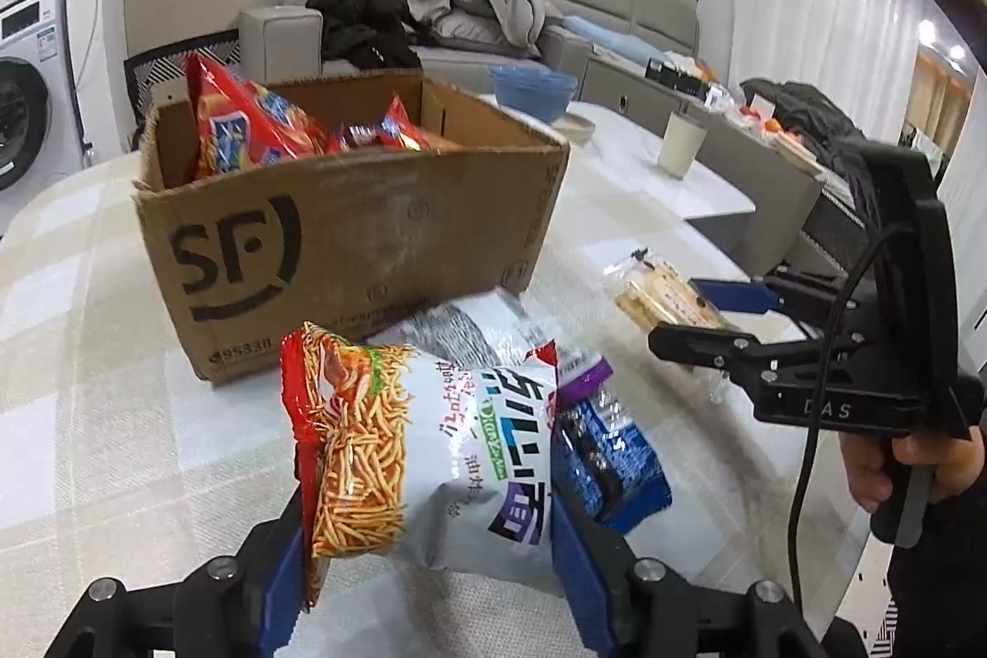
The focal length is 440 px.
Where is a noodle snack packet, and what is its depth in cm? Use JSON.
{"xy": [423, 458], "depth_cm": 10.0}
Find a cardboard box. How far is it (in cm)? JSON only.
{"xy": [349, 242], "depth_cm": 20.1}
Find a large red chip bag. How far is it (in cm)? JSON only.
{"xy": [247, 125], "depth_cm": 18.0}
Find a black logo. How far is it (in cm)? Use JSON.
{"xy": [282, 204], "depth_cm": 16.9}
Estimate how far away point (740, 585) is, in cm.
18.3
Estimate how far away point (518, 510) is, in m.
0.10
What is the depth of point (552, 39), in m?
1.87
